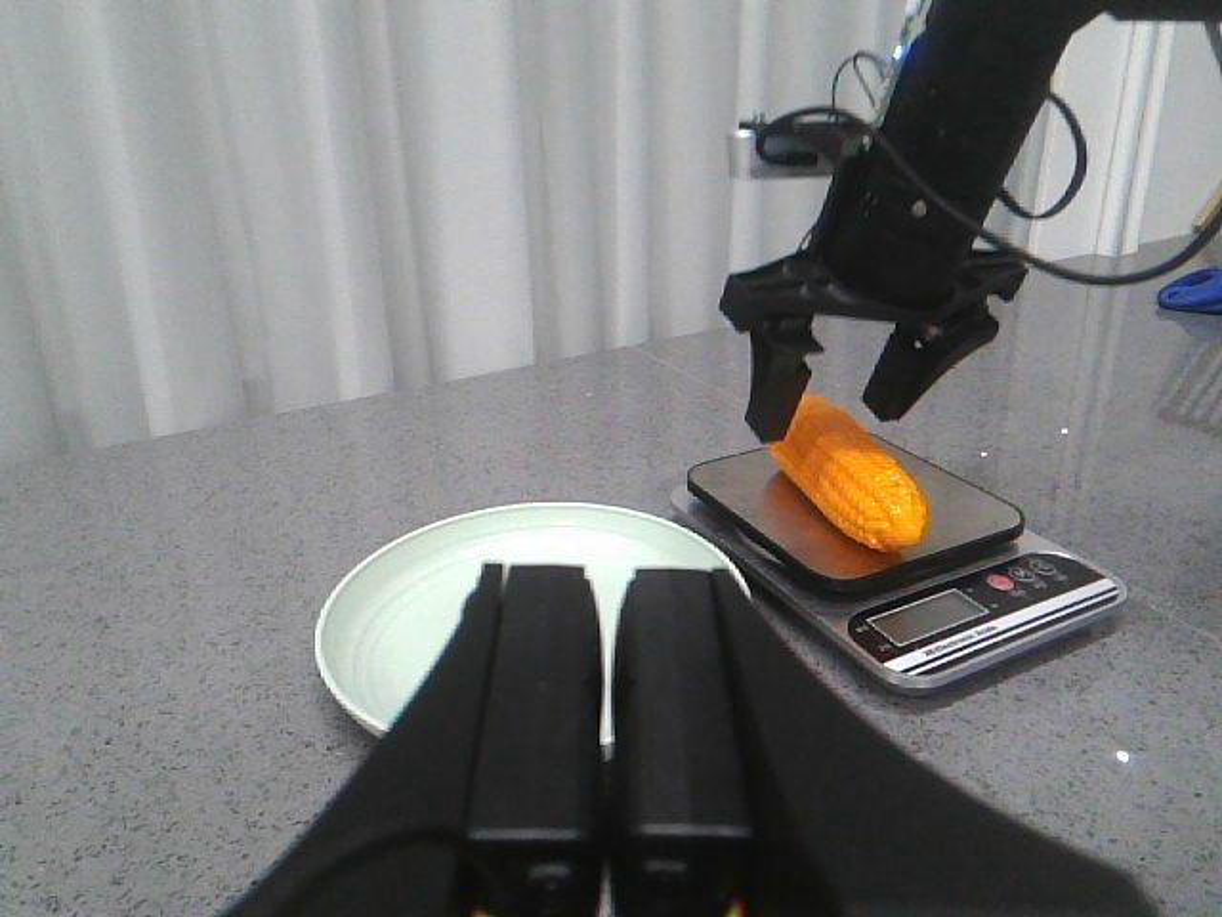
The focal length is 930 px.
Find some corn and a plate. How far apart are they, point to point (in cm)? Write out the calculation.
Corn: at (829, 457), depth ≈ 47.0 cm
Plate: at (388, 619), depth ≈ 45.7 cm
Difference across the image ≈ 23.2 cm
Depth difference = 47.0 − 45.7 = 1.3 cm
Total distance = √(difference across the image² + depth difference²) = √(23.2² + 1.3²) = 23.2 cm
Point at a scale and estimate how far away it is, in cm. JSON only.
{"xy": [930, 612], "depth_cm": 42.8}
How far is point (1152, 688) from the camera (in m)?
0.410
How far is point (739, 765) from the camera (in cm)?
8.3
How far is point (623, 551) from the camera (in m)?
0.501
